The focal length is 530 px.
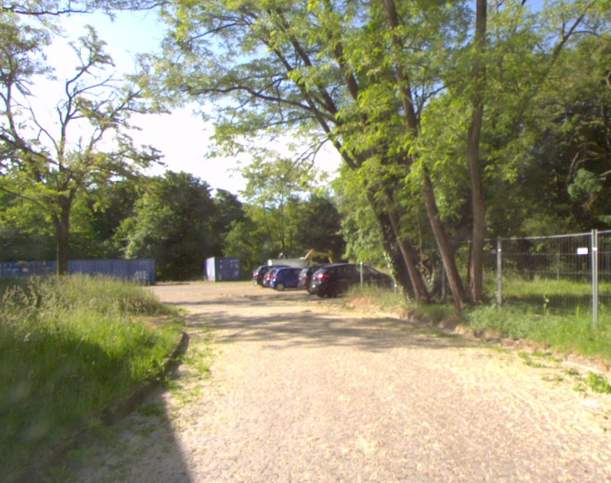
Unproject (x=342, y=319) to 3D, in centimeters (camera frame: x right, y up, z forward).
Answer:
(124, -242, 1633)

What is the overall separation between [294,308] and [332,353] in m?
11.9

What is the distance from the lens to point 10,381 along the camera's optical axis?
5.37 m

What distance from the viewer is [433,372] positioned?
304 inches

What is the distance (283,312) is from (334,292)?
6.54 m

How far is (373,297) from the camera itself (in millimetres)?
19733

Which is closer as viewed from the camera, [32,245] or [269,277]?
[269,277]

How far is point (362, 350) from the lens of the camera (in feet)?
33.9

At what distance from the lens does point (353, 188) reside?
42.5ft

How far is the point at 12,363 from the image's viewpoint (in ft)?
20.1

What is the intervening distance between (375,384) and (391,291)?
49.3 ft

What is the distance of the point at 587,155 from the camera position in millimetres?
35209

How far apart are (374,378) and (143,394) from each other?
3.13 metres

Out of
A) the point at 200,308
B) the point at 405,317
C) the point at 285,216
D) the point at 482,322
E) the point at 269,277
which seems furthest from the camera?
the point at 285,216

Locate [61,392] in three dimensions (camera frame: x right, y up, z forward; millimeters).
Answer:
(-2544, -1649, 6306)

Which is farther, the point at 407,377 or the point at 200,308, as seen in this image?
the point at 200,308

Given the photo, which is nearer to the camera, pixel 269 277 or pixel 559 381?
pixel 559 381

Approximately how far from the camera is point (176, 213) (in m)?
68.3

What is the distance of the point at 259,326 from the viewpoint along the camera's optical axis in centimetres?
1576

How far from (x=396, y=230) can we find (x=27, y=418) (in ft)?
40.4

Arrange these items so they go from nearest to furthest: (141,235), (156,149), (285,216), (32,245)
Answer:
(156,149)
(141,235)
(285,216)
(32,245)

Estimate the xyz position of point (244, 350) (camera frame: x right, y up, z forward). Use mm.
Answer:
(-1150, -2295, 11450)

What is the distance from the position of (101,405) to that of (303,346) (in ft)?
18.1
